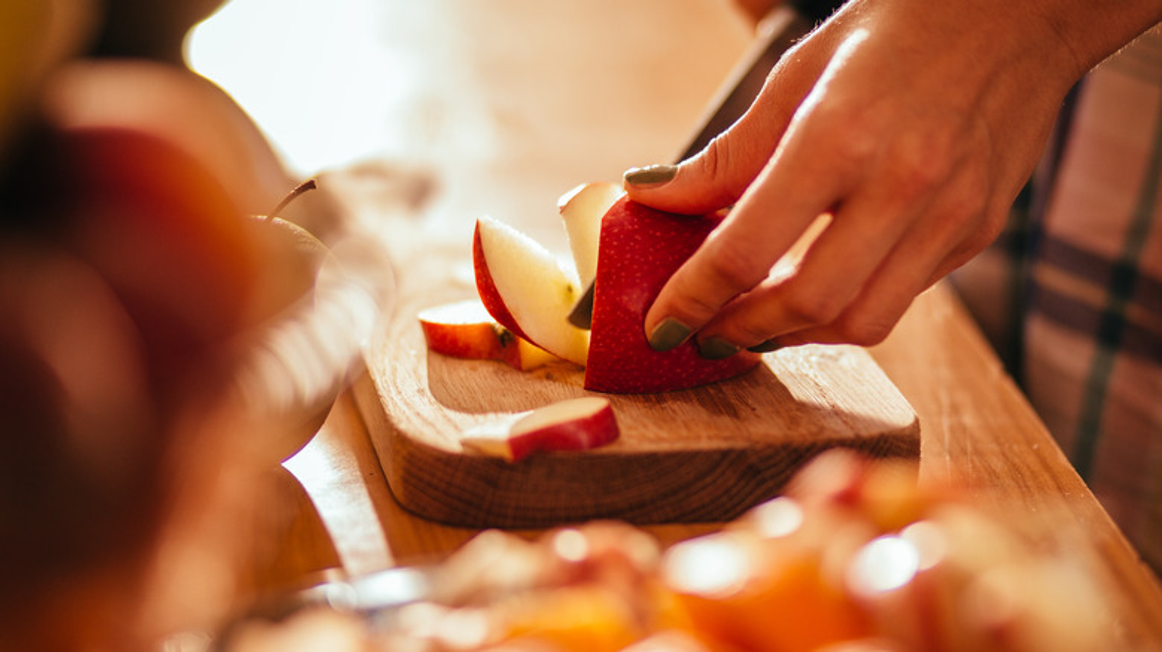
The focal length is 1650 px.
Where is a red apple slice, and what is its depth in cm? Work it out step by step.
Location: (633, 293)
Edge pixels: (639, 204), (651, 392)
Size in pixels = √((651 - 639)² + (392 - 204)²) = 188 px
Actual size ≈ 6.6 cm
Distance = focal length · actual size / size in pixels = 1650 · 6.6 / 188 = 57.9 cm
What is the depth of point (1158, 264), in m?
0.764
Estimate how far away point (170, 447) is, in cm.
28.1
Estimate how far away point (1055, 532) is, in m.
0.525
